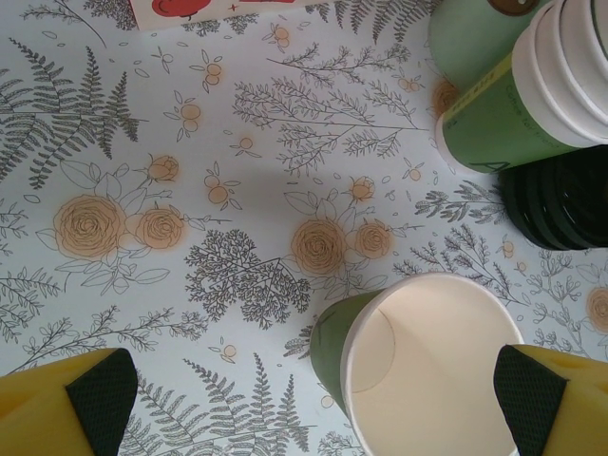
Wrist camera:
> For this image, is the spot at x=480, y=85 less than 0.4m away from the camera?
Yes
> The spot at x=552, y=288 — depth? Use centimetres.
30.7cm
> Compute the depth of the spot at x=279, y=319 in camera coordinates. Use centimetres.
24.7cm
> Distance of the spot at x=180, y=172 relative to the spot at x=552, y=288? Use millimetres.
309mm
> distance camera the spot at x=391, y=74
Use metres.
0.301m
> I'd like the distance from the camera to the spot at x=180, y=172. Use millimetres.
246mm
